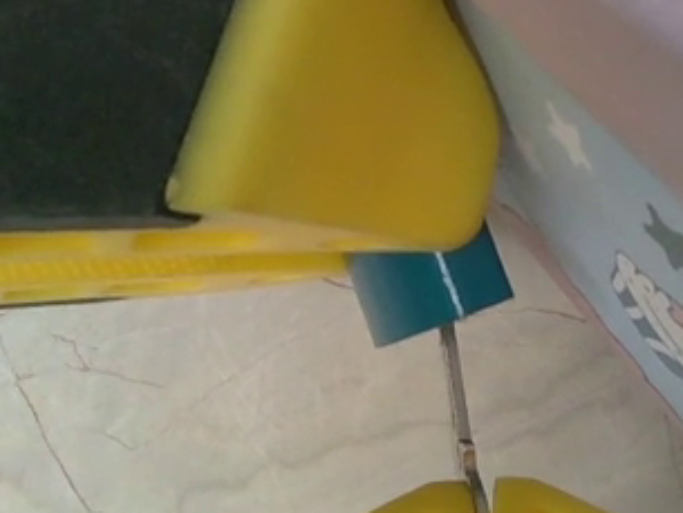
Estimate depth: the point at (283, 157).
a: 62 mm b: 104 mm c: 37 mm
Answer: a: 62 mm
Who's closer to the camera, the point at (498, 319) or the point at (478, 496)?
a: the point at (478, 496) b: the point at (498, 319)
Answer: a: the point at (478, 496)
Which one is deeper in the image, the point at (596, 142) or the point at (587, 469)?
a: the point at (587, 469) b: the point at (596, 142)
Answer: a: the point at (587, 469)
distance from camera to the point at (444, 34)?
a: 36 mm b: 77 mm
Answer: b: 77 mm
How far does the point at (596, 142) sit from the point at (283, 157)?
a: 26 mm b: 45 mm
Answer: a: 26 mm
